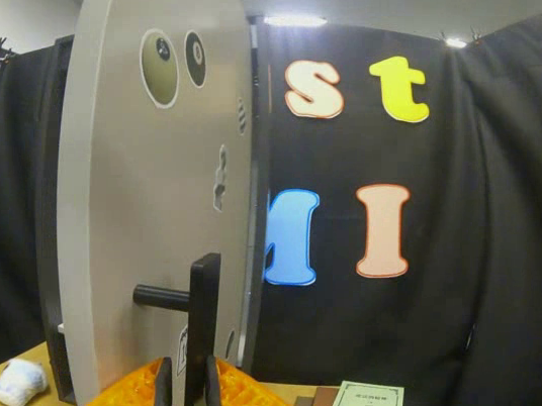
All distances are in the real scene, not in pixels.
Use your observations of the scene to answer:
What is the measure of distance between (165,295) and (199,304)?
0.056ft

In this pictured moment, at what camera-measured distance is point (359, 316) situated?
0.823 m

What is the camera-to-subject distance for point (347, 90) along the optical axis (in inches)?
35.81

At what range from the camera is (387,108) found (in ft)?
2.943

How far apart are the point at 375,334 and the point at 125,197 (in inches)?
34.75

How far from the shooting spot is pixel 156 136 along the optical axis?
0.141 m

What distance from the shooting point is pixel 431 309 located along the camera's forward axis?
789mm

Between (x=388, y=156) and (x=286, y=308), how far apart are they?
55.4cm

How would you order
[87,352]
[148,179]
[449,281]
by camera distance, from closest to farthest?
[87,352], [148,179], [449,281]

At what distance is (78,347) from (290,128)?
857 mm

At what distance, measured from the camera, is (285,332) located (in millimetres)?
827

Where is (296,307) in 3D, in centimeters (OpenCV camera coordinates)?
(8.0, 31.4, 83.3)

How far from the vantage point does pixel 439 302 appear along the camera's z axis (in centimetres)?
78.6

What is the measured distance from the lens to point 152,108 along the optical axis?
0.135m

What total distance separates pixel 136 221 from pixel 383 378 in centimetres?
94.8

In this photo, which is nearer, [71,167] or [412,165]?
[71,167]

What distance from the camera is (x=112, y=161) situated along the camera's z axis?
109mm

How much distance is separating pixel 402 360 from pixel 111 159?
0.961 metres

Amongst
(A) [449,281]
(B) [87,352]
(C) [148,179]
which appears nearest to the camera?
(B) [87,352]

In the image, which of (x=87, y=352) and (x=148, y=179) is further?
(x=148, y=179)

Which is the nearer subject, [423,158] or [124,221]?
[124,221]

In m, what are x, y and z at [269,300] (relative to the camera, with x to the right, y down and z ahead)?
(0.004, 0.293, 0.833)

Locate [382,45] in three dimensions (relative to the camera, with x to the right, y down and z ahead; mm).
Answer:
(415, -596, 934)
